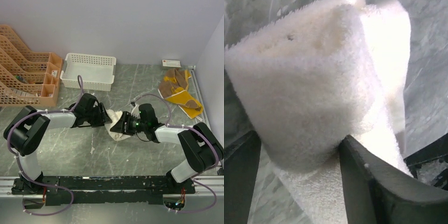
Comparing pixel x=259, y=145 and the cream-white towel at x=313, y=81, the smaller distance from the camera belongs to the cream-white towel at x=313, y=81.
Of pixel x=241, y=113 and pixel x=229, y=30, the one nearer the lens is pixel x=229, y=30.
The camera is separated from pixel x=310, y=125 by 12.6 centimeters.
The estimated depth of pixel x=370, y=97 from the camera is 13.1 centimeters.
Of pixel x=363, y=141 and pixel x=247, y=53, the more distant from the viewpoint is pixel x=363, y=141.
